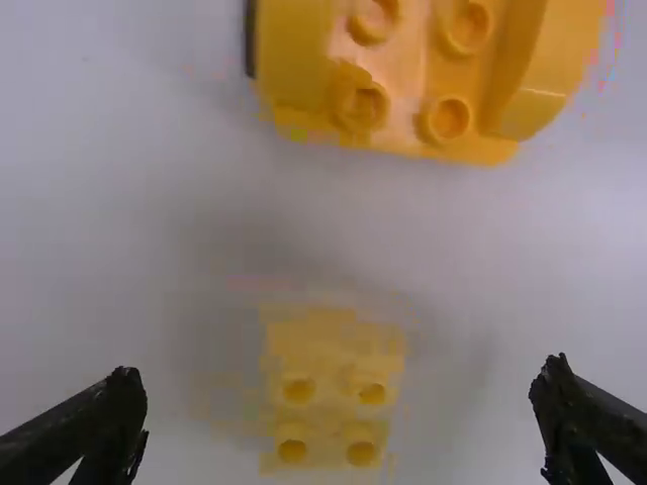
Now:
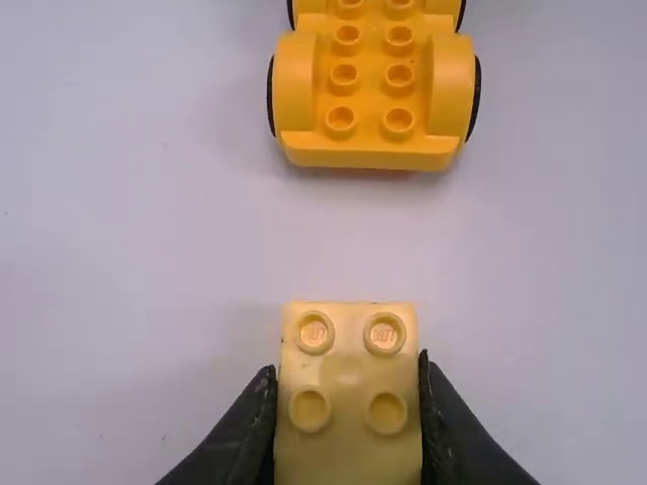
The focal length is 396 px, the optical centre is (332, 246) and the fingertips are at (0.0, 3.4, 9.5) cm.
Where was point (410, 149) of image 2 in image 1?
[452, 152]
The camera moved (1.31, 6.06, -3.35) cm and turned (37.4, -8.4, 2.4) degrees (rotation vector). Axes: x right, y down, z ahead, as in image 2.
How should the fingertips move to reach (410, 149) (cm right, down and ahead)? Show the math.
Same point in image 1: (452, 152)
Lens distortion: small
With the camera's turn undone = (452, 152) rotated by (-37.4, 8.4, -2.4) degrees = (532, 418)
Disparity in y = 418 - 149 = 269 px
Pixels from centre = 418 - 246 = 172 px
Depth = (focal length * move down - pixels from centre * move ahead) / disparity = (396 * 6.06 - 172 * (-3.35)) / 269 = (2399.76 - (-576.2)) / 269 = 2975.96 / 269 = 11.1 cm
Right of the camera = (x - centre x) * depth / focal length = (410 - 332) * 11.1 / 396 = 2.2 cm
Down from the camera = (y - centre y) * depth / focal length = (149 - 246) * 11.1 / 396 = -2.7 cm
From the fingertips = (right, down, depth) - fingertips = (2.2, -2.7, 11.1) - (0.0, 3.4, 9.5) = (2.2, -6.1, 1.6) cm
Between the fingers? no
